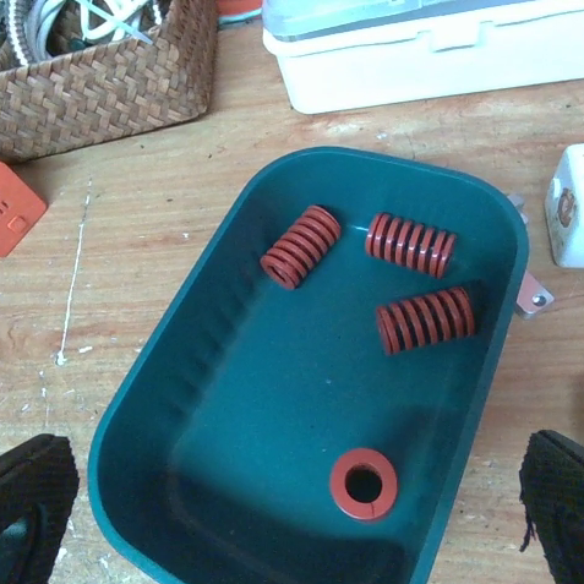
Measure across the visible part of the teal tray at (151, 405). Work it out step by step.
Actual span ≈ 16.3 cm
Opposite edges: (154, 331), (476, 430)
Span in pixels = √((476 − 154)² + (430 − 331)²) = 337 px
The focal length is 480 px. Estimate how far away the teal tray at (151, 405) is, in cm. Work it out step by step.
Depth = focal length × actual span / span in pixels = 480 × 16.3 / 337 = 23.2 cm
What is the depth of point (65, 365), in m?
0.33
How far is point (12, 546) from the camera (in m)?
0.08
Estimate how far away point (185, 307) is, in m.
0.26
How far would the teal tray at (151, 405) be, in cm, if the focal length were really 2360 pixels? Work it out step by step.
Depth = focal length × actual span / span in pixels = 2360 × 16.3 / 337 = 114.1 cm
